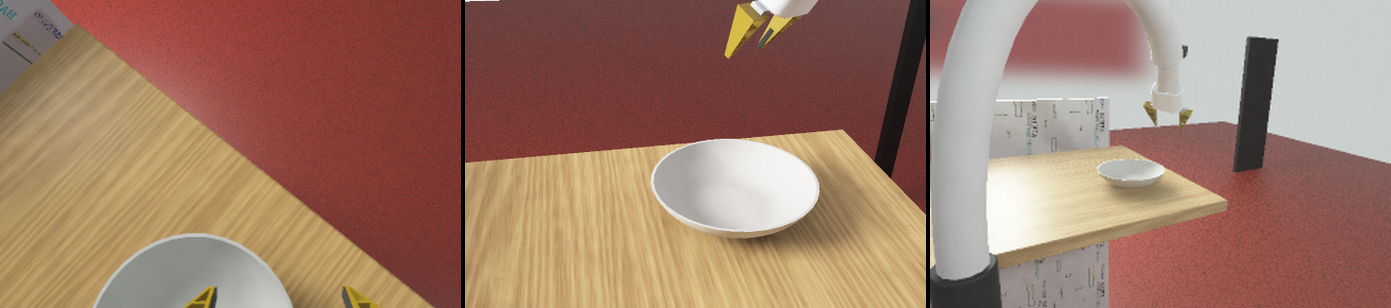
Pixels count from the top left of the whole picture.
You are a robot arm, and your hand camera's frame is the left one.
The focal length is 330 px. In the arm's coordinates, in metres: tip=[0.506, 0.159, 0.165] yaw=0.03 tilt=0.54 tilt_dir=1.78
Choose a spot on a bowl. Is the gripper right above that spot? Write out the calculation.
Bowl: at (171, 282)
Where the gripper would land: (290, 280)
Gap right in the image ≈ -0.110 m
Gap up in the image ≈ -0.002 m
Image right, in the arm's axes = (cos(yaw), sin(yaw)) = (cos(0.03), sin(0.03)) = (1.000, 0.030)
Image up, in the arm's axes = (-sin(yaw), cos(yaw)) = (-0.030, 1.000)
Move = gap right · image right + gap up · image up = -0.110 · (1.000, 0.030) + (-0.002) · (-0.030, 1.000) = (-0.110, -0.005) m
New position = tip + move = (0.506, 0.159) + (-0.110, -0.005) = (0.396, 0.154) m
Distance to move = √((-0.110)² + (-0.005)²) = 0.110 m
Lined up (within 0.02 m)? 0.110 ≥ 0.02, so no
